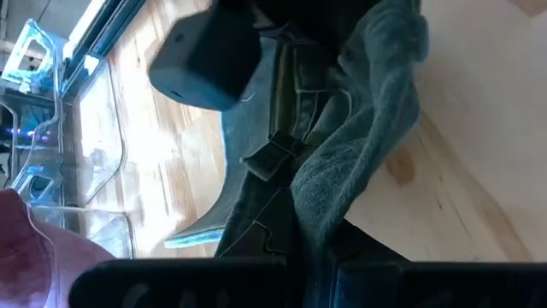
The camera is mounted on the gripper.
From the camera's viewpoint, the farther of the point at (148,143) and the point at (408,256) is the point at (148,143).
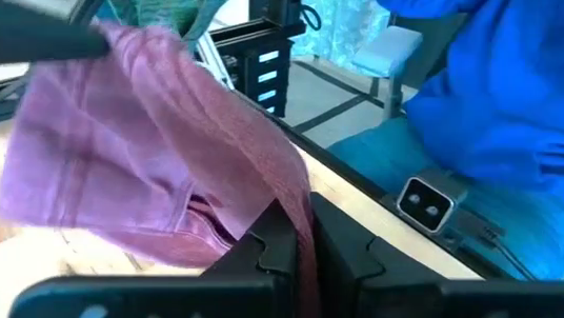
From the camera's viewpoint, the farther of the point at (64,121) and the point at (469,150) is the point at (469,150).
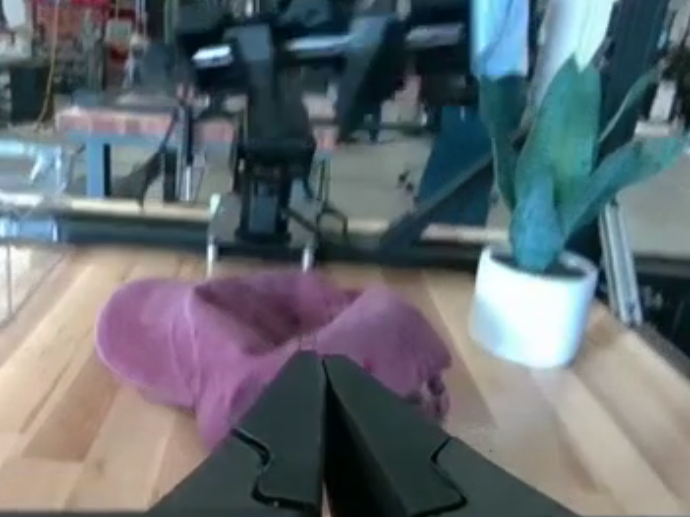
From the camera's viewpoint, the farther of the point at (20,370) and the point at (87,244) is the point at (87,244).
